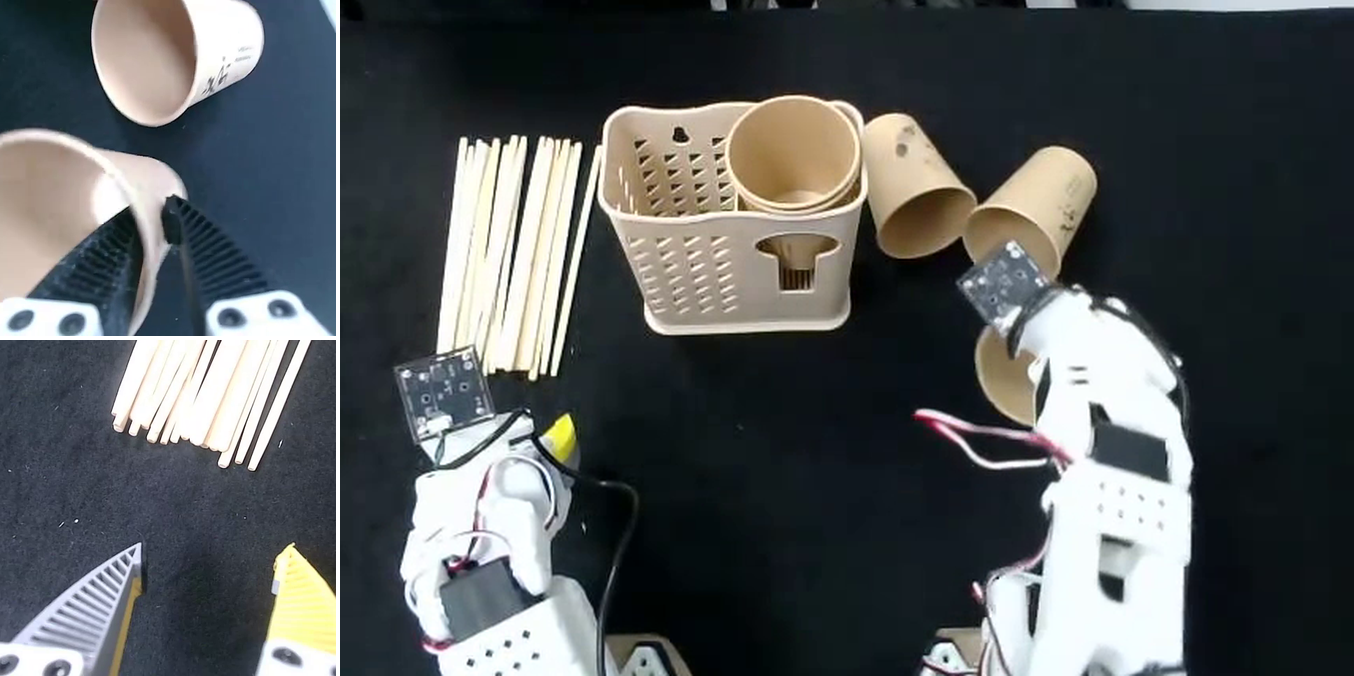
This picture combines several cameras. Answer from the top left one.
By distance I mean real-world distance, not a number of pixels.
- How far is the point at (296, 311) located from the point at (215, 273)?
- 2.4 cm
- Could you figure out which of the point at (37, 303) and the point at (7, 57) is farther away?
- the point at (7, 57)
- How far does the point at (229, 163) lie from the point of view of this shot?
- 24.8 cm
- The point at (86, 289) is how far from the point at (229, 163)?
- 17.8 cm
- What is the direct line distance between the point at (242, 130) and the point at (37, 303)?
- 21.2 cm
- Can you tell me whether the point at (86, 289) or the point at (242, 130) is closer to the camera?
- the point at (86, 289)
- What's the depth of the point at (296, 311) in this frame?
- 7.8 cm
